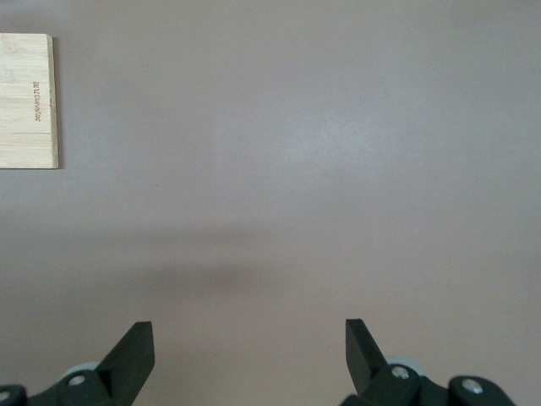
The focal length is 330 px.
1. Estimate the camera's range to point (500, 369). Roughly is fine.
63 centimeters
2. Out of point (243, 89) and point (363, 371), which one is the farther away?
point (243, 89)
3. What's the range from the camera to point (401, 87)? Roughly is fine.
59 centimeters
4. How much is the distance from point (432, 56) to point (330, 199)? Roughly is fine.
32 centimeters
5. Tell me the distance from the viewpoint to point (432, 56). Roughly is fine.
58 centimeters
